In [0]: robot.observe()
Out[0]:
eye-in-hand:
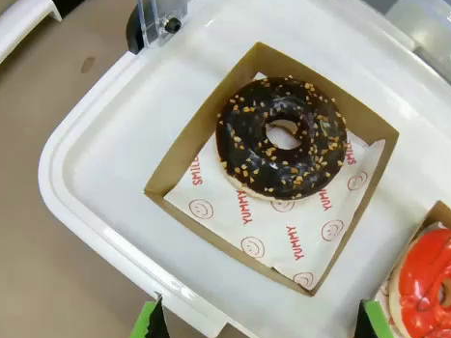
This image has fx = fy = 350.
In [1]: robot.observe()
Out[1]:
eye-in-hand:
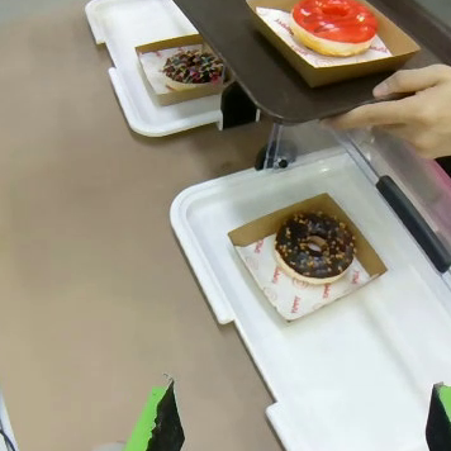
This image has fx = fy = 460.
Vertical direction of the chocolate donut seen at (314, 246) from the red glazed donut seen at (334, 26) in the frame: down
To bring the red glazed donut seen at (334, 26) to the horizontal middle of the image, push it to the left.
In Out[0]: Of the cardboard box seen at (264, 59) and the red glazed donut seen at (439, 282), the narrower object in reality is the red glazed donut.
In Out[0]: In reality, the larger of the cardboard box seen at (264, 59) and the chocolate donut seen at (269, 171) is the cardboard box.
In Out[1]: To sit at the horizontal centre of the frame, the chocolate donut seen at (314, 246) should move left.
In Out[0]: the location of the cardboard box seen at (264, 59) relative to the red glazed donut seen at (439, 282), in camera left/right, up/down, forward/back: 13 cm left, 17 cm up and 2 cm forward
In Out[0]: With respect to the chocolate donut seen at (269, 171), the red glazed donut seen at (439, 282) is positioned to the right in the frame.
